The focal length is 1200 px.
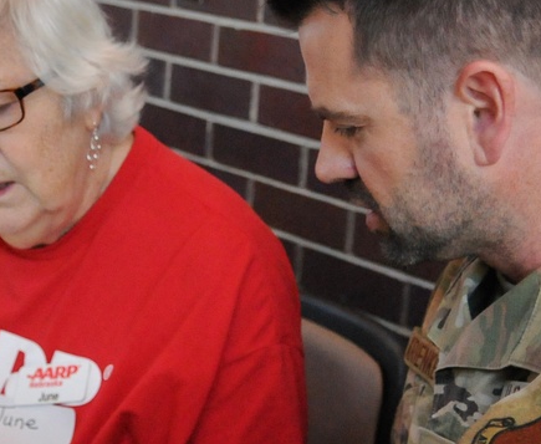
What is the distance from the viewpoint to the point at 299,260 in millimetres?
2510

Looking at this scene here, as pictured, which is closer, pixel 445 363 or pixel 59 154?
pixel 445 363

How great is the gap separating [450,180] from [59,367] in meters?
0.75

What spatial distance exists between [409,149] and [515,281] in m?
0.23

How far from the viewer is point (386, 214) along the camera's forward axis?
1.25m

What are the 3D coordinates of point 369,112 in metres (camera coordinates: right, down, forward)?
(0.10, -0.11, 1.20)

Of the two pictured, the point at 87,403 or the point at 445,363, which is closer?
the point at 445,363

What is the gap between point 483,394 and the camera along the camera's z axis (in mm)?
1264

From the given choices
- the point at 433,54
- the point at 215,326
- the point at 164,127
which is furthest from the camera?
the point at 164,127

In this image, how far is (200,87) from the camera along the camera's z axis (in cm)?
268

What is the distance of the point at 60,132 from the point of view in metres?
1.79

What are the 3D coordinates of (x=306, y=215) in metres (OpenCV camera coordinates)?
(0.07, -0.01, 2.47)

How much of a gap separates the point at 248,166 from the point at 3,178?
0.89 metres

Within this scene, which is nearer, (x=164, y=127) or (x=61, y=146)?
(x=61, y=146)

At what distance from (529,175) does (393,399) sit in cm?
65

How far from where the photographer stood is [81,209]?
1834 millimetres

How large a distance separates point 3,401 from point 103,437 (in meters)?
0.19

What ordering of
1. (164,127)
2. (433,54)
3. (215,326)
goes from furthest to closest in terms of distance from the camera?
(164,127) → (215,326) → (433,54)

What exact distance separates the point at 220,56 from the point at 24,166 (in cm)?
92

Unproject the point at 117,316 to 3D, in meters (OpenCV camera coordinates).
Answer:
(-0.22, 0.13, 1.71)

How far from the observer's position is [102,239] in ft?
5.90

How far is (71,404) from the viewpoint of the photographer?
66.2 inches

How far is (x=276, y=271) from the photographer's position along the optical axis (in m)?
1.75
